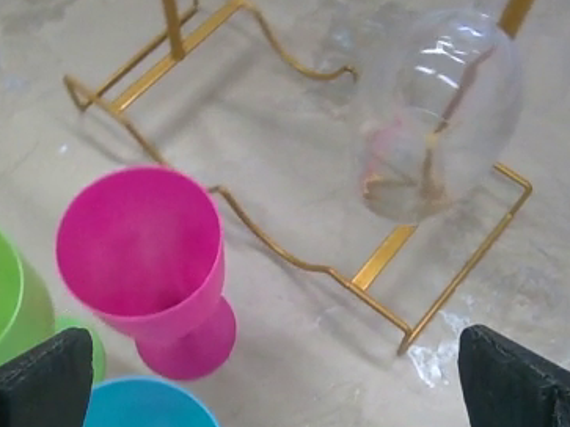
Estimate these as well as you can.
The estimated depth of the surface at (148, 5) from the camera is 23.4 inches.
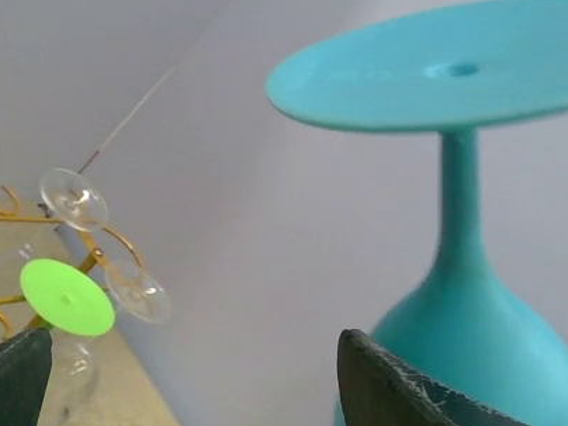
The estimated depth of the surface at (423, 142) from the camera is 32.7 inches.
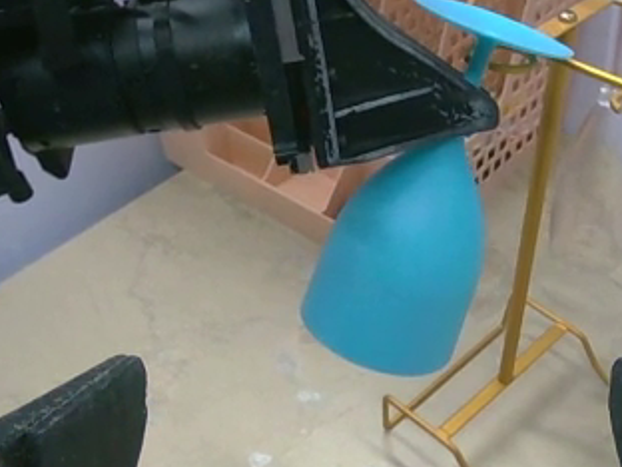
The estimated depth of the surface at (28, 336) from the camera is 28.4 inches.
